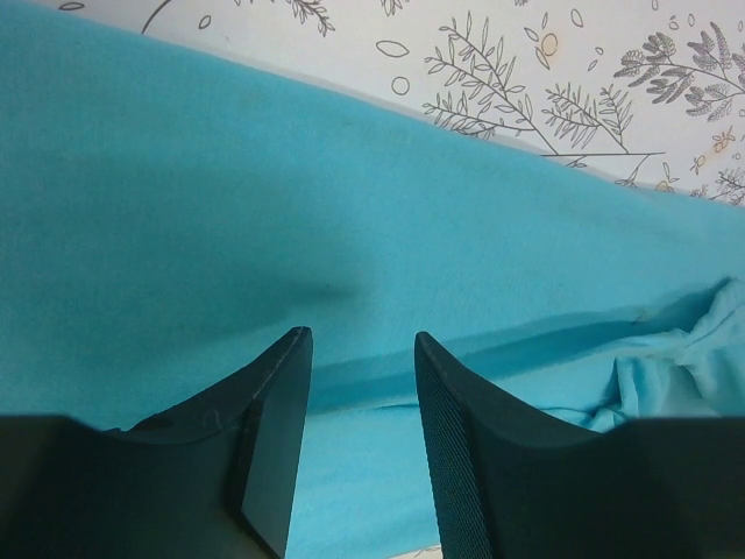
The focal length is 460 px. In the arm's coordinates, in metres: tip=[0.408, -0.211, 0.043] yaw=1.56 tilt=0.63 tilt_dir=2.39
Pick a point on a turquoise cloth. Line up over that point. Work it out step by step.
Turquoise cloth: at (200, 204)
Spot straight below the gripper: (329, 306)
Offset right in the picture: about -0.040 m
Offset up in the picture: about 0.043 m
Picture right, in the arm's axes = (cos(yaw), sin(yaw)) = (cos(1.56), sin(1.56)) = (0.011, 1.000)
Picture up, in the arm's axes = (-sin(yaw), cos(yaw)) = (-1.000, 0.011)
Move = offset right * picture right + offset up * picture up = -0.040 * (0.011, 1.000) + 0.043 * (-1.000, 0.011) = (-0.043, -0.040) m
New position = tip + move = (0.408, -0.211) + (-0.043, -0.040) = (0.365, -0.251) m
Length of the move = sqrt((-0.043)^2 + (-0.040)^2) = 0.059 m
Already lined up (within 0.02 m)? 0.059 >= 0.02, so no
